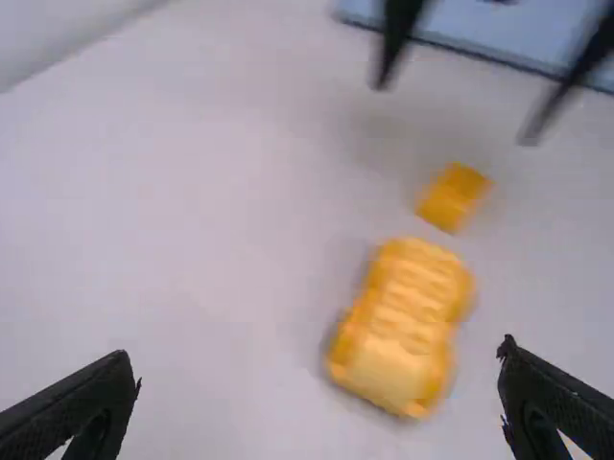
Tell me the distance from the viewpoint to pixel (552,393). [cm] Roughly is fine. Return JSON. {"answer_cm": 7}
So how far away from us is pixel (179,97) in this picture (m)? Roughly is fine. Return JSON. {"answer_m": 0.35}
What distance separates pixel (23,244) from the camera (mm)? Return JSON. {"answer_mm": 242}
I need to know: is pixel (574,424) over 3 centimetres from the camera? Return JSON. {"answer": true}
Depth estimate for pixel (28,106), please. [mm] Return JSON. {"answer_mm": 330}
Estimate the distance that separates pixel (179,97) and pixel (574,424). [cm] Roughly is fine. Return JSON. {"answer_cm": 37}
